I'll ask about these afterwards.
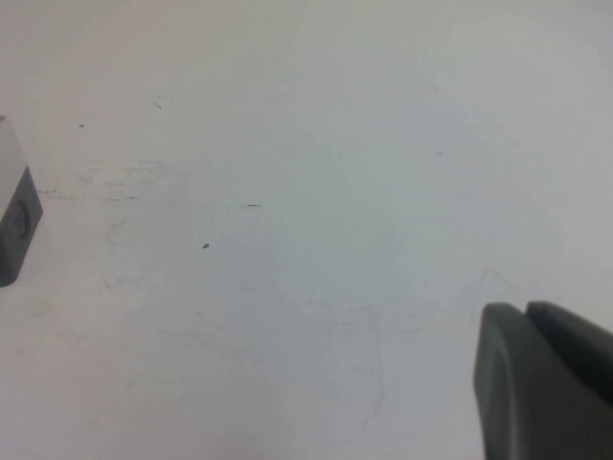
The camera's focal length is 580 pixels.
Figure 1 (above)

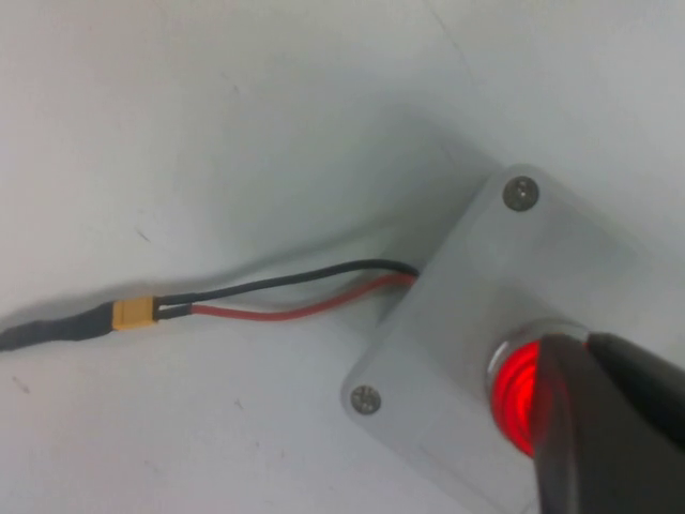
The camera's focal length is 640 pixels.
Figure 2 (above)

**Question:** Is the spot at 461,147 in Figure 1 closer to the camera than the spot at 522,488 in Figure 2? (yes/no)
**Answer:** No

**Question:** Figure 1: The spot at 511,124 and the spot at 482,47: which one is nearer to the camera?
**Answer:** The spot at 511,124

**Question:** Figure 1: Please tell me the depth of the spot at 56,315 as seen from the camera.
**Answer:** Roughly 284 mm

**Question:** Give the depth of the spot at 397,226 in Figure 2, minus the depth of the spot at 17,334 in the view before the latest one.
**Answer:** -70 mm

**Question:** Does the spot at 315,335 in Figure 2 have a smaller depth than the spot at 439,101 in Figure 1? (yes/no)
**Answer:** Yes

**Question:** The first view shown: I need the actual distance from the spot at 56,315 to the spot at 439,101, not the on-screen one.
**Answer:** Roughly 309 mm

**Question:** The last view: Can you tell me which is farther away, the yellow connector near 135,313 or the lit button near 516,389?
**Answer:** The yellow connector

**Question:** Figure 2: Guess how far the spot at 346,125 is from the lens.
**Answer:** Roughly 207 mm

